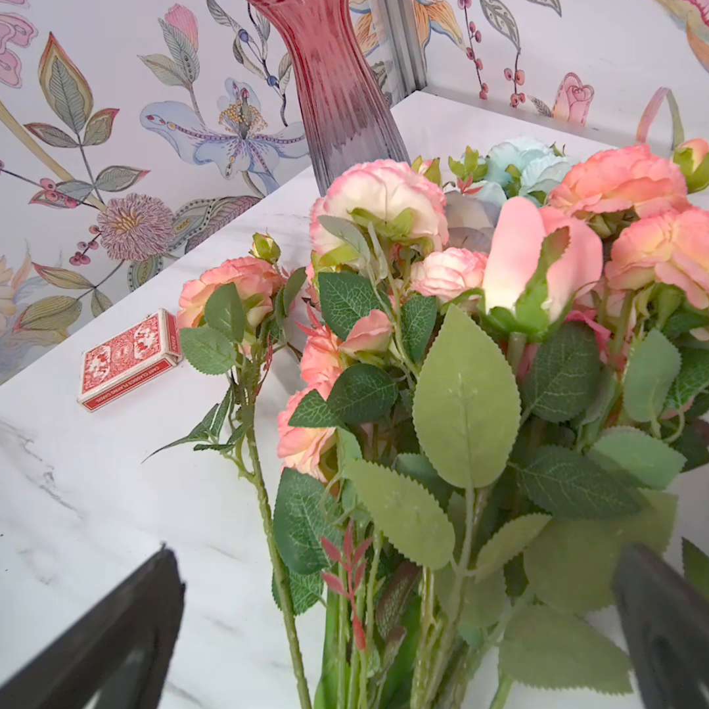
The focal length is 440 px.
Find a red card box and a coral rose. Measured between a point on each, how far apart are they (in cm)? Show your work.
Red card box: pixel (123, 362), depth ≈ 42.3 cm
Coral rose: pixel (622, 179), depth ≈ 23.7 cm
Offset in the image plane ≈ 39.8 cm
Depth offset = 42.3 - 23.7 = 18.6 cm
Total distance = sqrt(offset in the image plane^2 + depth offset^2) = sqrt(39.8^2 + 18.6^2) = 43.9 cm
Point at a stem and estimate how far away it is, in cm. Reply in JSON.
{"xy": [504, 680], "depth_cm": 19.3}
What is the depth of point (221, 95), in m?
0.552
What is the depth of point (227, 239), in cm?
53.4
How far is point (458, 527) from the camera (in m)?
0.178
